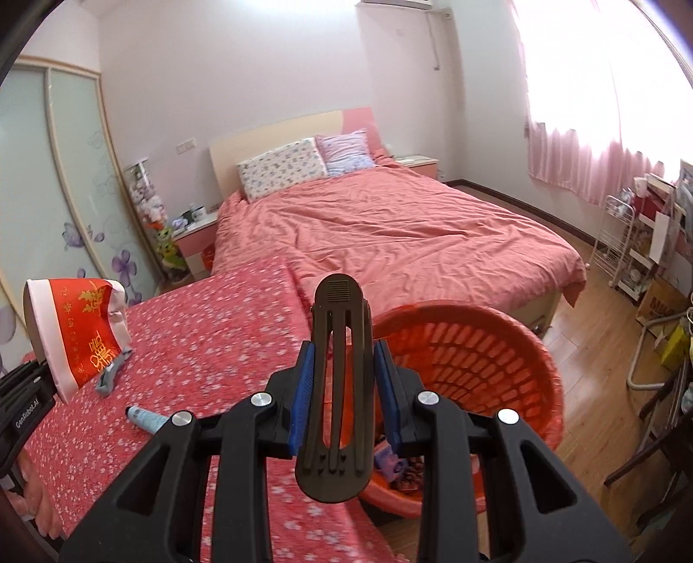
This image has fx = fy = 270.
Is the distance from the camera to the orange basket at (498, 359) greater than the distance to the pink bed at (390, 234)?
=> No.
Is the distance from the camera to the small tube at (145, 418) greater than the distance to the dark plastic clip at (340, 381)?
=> Yes.
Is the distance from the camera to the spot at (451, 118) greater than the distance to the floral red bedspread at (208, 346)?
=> Yes.
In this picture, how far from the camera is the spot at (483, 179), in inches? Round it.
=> 94
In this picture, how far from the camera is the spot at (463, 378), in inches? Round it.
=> 15
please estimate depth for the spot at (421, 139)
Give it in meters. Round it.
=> 2.33
